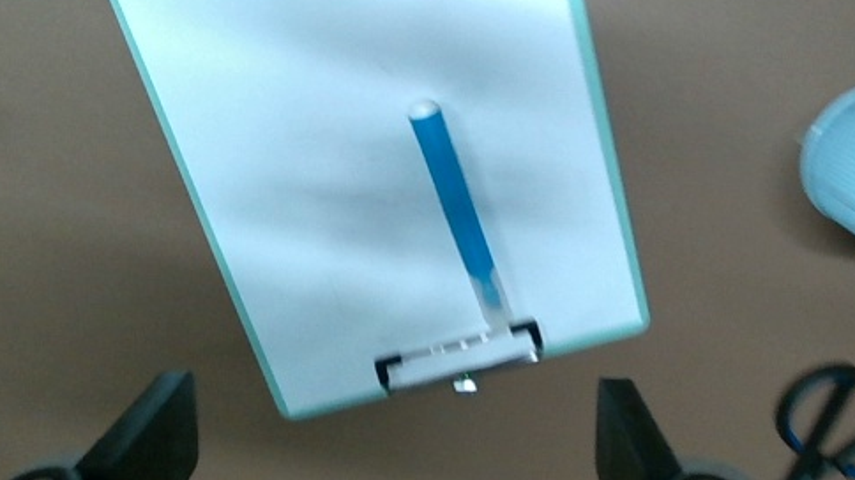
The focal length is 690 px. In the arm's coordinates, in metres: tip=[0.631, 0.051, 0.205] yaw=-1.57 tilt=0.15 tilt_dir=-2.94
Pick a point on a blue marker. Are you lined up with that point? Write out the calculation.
Blue marker: pixel (426, 115)
Going straight down, the gripper lands at: (411, 160)
Error right in the image ~ 0.008 m
Error up in the image ~ 0.026 m
Image right, in the arm's axes = (cos(yaw), sin(yaw)) = (cos(-1.57), sin(-1.57)) = (0.001, -1.000)
Image up, in the arm's axes = (-sin(yaw), cos(yaw)) = (1.000, 0.001)
Move = error right * image right + error up * image up = 0.008 * (0.001, -1.000) + 0.026 * (1.000, 0.001) = (0.026, -0.008) m
Target = tip + move = (0.631, 0.051) + (0.026, -0.008) = (0.657, 0.043) m
Distance to move = sqrt(0.026**2 + (-0.008)**2) = 0.027 m
Lined up (within 0.02 m)? 0.027 >= 0.02, so no
